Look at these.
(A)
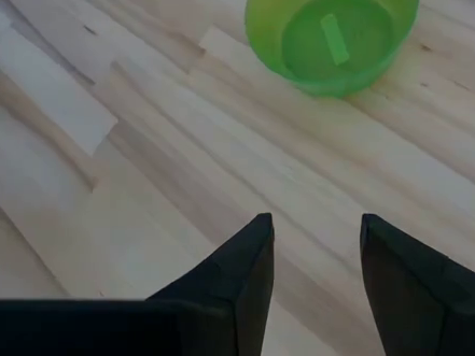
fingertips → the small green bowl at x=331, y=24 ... 220 mm
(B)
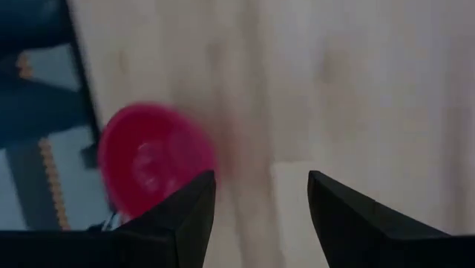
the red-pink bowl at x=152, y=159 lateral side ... Left
